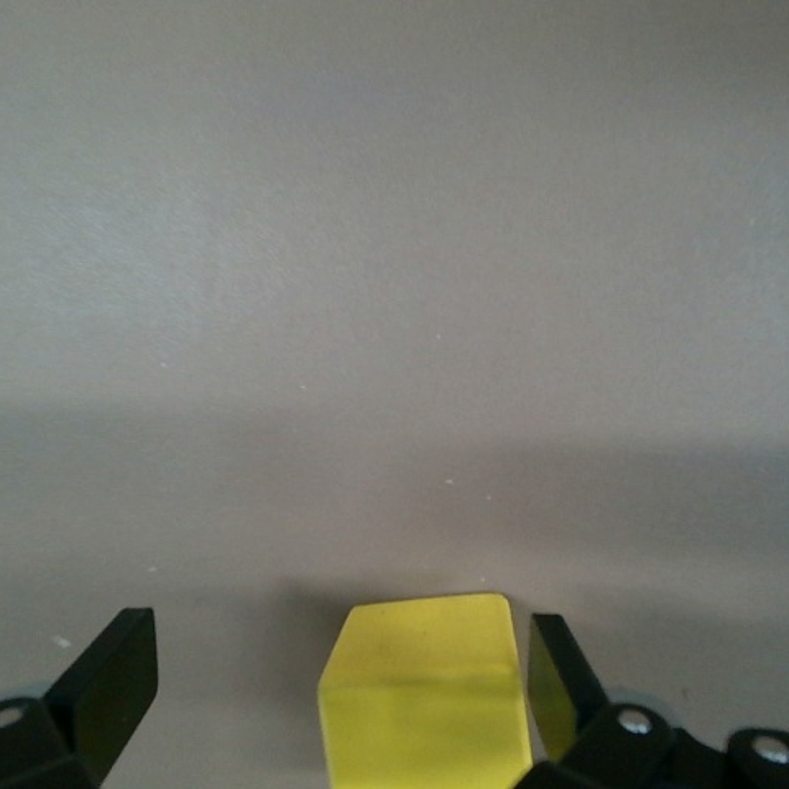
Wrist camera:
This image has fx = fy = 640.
My fingers need to get to the yellow block at pixel column 429, row 682. Left or right, up or down, forward or back, by how much each? Round it. Tell me briefly.
Move 2cm right, 0cm down and 2cm back.

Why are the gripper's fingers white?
The gripper's fingers are actually black, not white.

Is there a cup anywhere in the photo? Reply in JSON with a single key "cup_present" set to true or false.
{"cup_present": false}

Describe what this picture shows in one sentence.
A yellow block sits on a plain greyish surface between the two black fingers of a gripper, close to the right-hand one.

